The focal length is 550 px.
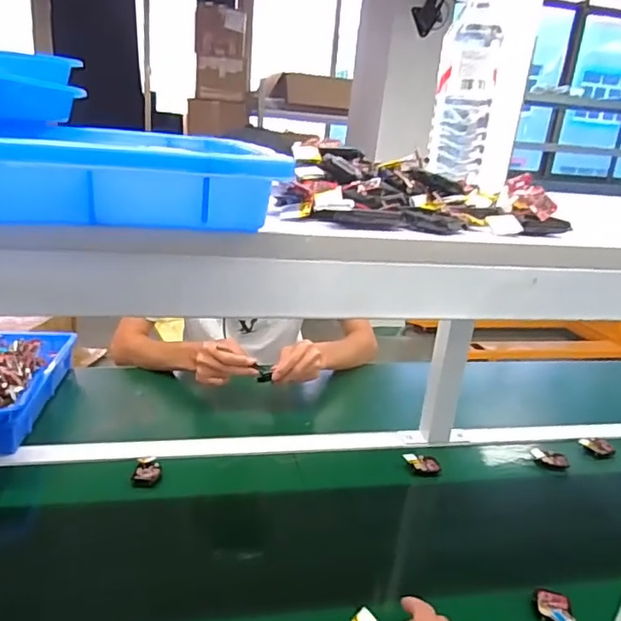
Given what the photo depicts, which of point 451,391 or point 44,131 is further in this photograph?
point 451,391

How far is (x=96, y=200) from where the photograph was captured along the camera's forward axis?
11.50 inches

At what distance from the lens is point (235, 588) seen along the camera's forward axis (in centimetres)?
106.8

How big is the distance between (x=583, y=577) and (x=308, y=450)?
1.549ft

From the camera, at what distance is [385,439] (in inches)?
35.81

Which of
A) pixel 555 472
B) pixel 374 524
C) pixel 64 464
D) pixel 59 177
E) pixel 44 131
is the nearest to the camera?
pixel 59 177

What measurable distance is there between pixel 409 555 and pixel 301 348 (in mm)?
426

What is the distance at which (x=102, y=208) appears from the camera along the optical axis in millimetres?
295

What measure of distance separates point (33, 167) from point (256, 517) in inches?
37.60

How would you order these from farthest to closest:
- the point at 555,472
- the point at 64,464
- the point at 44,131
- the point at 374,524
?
the point at 374,524 → the point at 555,472 → the point at 64,464 → the point at 44,131

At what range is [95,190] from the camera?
0.953 feet

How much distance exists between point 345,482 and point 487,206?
20.70 inches

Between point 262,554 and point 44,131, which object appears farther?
point 262,554

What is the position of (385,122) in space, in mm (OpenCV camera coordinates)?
(347, -875, 2663)

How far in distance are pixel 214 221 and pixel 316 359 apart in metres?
0.67

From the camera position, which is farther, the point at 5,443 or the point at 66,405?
the point at 66,405

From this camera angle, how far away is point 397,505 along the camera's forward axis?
99.1 centimetres

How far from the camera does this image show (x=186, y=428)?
3.207ft

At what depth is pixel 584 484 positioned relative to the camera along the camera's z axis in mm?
844

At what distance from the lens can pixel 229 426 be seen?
3.256 ft

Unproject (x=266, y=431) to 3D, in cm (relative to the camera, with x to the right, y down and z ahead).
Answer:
(-7.9, 21.6, 97.0)

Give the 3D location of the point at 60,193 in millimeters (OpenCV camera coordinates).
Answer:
(-131, -61, 287)

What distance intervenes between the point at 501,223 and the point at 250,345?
87.6cm
